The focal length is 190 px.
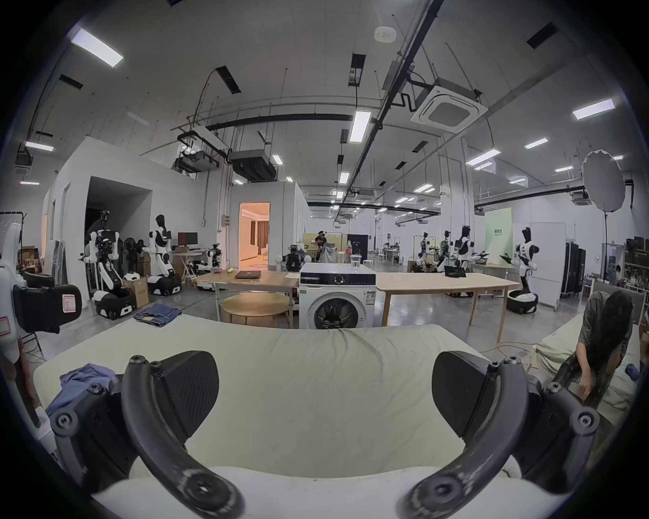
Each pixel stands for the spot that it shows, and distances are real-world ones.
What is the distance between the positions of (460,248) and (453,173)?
3.552m

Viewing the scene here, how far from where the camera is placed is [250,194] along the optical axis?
5.992 m

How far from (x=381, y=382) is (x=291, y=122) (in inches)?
280.25

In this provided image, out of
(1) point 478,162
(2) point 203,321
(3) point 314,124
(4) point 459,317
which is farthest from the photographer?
(3) point 314,124

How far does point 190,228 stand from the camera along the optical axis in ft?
15.995

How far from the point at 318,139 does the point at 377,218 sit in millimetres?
3987

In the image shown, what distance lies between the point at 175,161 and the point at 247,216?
3.183 metres

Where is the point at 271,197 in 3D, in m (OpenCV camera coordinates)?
(-1.759, -2.085, 6.072)

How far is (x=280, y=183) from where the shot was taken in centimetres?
604.2

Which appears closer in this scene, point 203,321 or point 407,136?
point 203,321

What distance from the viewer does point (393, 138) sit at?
597.6 cm

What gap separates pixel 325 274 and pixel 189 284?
4036 millimetres

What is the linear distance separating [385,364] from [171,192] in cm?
596.5

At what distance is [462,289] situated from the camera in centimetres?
137.8

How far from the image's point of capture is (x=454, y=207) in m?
5.321

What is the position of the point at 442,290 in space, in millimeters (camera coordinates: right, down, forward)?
(964, 247, 1370)

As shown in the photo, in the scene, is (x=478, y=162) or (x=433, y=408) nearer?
(x=433, y=408)

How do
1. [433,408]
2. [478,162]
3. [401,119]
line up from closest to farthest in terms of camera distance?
[433,408]
[478,162]
[401,119]

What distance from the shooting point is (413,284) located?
1517mm

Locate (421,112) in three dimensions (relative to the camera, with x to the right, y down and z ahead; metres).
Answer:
(1.555, -2.375, 2.229)

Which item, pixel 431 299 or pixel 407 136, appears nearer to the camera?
pixel 431 299

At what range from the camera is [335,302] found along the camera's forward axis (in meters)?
1.453

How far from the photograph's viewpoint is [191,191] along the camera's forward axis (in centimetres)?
477.1
